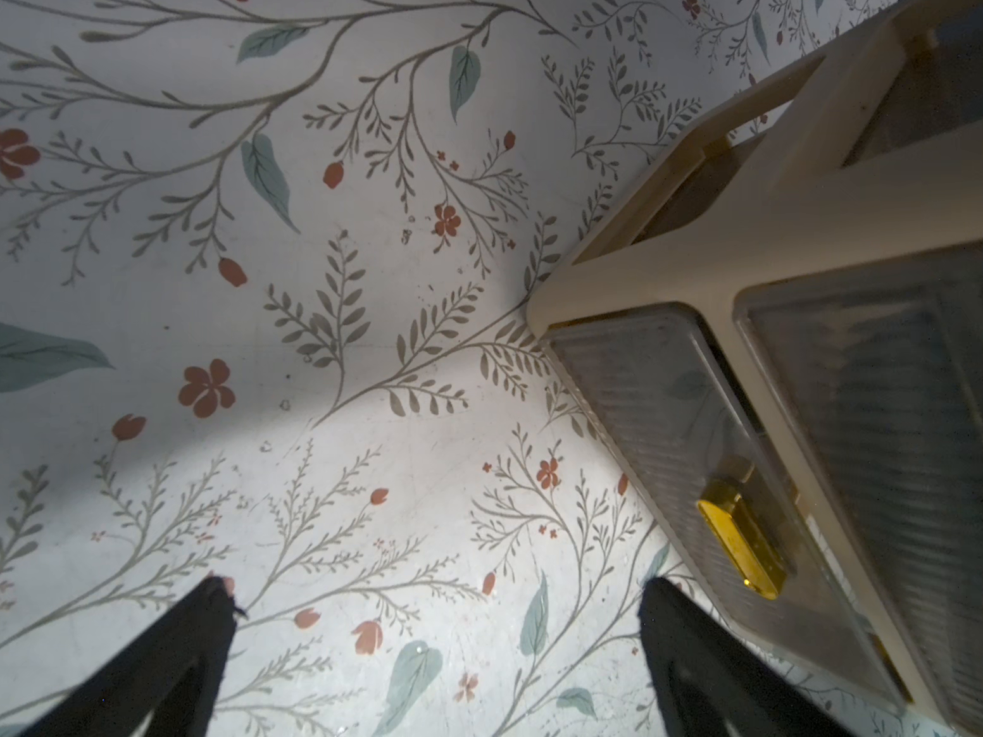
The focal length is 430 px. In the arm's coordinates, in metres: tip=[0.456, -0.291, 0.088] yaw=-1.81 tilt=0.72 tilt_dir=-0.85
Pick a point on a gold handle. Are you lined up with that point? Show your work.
Gold handle: at (728, 514)
Going straight down, the gripper lands at: (352, 523)
Gap right in the image ≈ 0.112 m
Gap up in the image ≈ 0.006 m
Image right, in the arm's axes = (cos(yaw), sin(yaw)) = (cos(-1.81), sin(-1.81)) = (-0.237, -0.972)
Image up, in the arm's axes = (-sin(yaw), cos(yaw)) = (0.972, -0.237)
Move = gap right × image right + gap up × image up = 0.112 × (-0.237, -0.972) + 0.006 × (0.972, -0.237) = (-0.021, -0.110) m
Goal = tip + move = (0.456, -0.291) + (-0.021, -0.110) = (0.435, -0.401) m
Length of the move = √((-0.021)² + (-0.110)²) = 0.112 m
Lined up (within 0.02 m)? 0.112 ≥ 0.02, so no
